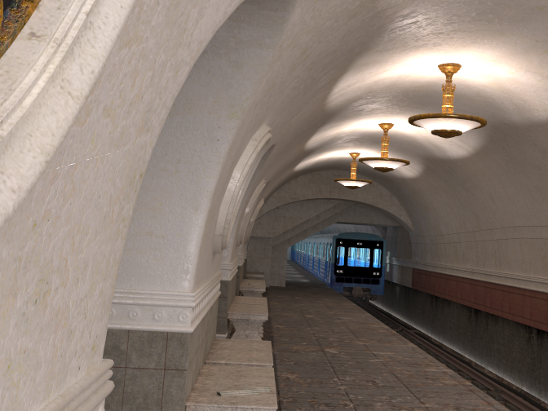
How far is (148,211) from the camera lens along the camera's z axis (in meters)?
4.86

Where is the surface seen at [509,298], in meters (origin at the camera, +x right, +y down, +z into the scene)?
(4.84, 1.92, 14.69)

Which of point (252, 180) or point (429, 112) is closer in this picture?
point (252, 180)

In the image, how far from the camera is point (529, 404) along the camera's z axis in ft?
38.6

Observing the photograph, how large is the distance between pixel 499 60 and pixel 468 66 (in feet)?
1.79

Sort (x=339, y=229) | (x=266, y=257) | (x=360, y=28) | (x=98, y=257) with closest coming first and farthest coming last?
(x=98, y=257) → (x=360, y=28) → (x=266, y=257) → (x=339, y=229)

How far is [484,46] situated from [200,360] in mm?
4879

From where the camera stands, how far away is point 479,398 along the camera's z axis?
803 cm

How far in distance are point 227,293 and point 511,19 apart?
19.0 ft

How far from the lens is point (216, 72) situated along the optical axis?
4367 millimetres

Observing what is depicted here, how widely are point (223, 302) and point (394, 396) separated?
3.64 meters

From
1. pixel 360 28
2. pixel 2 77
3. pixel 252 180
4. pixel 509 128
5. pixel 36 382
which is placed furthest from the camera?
pixel 509 128

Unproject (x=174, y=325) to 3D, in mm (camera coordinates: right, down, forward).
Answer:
(-645, 786, 4860)

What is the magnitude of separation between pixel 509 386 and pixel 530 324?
142 centimetres

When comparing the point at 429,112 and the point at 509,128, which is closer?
the point at 509,128

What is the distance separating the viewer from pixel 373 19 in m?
6.13

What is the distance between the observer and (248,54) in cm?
424

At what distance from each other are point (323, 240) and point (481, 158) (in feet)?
64.7

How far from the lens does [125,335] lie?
485cm

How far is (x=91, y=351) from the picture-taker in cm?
197

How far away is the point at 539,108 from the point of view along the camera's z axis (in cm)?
975

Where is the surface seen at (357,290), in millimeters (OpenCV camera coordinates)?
(3294, 3344, 28491)
